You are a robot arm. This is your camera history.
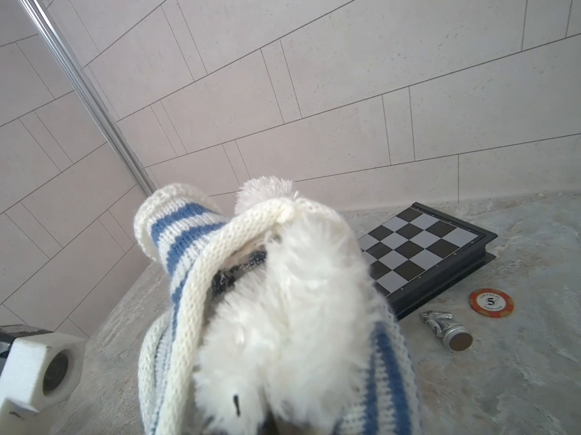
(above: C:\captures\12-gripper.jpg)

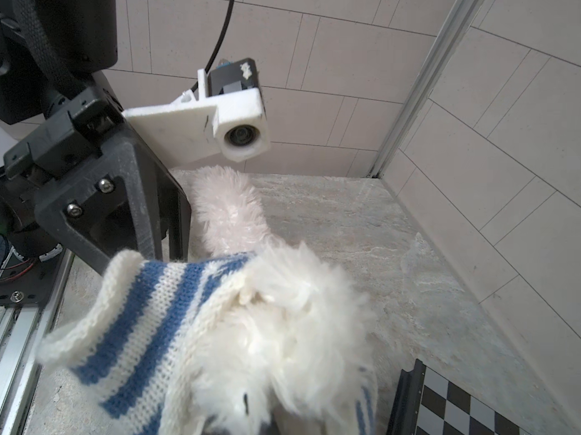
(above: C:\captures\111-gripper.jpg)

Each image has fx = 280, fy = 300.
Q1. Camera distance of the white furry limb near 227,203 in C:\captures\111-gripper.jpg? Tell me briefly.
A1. Depth: 168 mm.

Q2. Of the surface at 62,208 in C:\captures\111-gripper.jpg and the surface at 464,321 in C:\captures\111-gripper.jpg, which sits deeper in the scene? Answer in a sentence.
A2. I'd go with the surface at 464,321 in C:\captures\111-gripper.jpg.

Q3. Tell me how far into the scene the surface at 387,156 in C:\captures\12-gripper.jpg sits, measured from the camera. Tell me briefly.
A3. 570 mm from the camera.

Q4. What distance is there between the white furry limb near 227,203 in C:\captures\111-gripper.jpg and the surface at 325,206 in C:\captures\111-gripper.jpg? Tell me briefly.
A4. Approximately 525 mm.

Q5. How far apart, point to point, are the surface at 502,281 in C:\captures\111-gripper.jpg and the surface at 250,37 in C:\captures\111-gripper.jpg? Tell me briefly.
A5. ~646 mm

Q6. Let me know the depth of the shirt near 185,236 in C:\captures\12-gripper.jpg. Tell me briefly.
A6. Somewhere near 100 mm.

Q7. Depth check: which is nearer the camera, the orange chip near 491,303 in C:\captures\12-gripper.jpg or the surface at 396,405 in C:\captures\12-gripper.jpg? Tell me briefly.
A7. Looks like the surface at 396,405 in C:\captures\12-gripper.jpg.

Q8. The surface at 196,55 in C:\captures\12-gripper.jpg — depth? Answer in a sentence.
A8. That's 550 mm.

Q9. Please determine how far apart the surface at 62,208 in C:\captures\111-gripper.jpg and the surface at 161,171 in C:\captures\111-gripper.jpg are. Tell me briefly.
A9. Close to 57 mm.

